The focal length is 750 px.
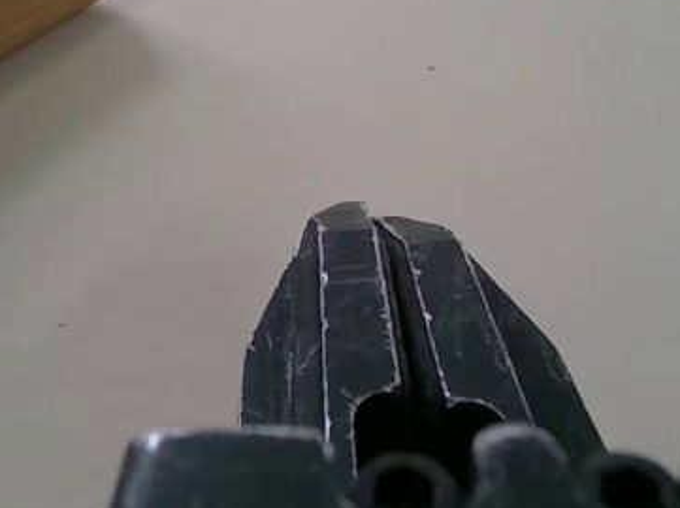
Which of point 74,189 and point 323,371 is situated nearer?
point 323,371

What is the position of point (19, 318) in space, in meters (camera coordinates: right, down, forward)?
(-0.059, 0.012, 0.136)

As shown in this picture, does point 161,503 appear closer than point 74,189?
Yes

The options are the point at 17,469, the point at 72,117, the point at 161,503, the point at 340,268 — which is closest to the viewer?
the point at 161,503

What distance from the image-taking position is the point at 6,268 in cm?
14.3

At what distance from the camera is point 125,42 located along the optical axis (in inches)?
7.59

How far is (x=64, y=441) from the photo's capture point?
0.405 feet

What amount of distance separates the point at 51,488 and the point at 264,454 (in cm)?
7.4

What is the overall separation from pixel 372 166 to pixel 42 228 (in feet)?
0.236

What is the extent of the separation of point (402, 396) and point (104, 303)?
0.294ft

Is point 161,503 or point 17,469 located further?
point 17,469

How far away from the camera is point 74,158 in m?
0.164

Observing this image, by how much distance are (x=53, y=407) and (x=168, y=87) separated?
3.43 inches

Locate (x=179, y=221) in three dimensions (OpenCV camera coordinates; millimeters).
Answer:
(-33, -7, 154)

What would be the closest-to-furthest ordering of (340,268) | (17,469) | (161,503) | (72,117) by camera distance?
(161,503)
(340,268)
(17,469)
(72,117)

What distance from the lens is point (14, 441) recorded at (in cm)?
12.3

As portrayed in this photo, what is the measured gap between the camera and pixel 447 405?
6.4 centimetres

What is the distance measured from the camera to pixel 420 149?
0.173 metres

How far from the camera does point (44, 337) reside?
13.5 centimetres

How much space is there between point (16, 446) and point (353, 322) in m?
0.079

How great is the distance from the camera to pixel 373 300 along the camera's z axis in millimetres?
73

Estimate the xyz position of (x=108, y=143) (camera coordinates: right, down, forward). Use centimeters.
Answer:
(-5.3, -2.5, 16.8)
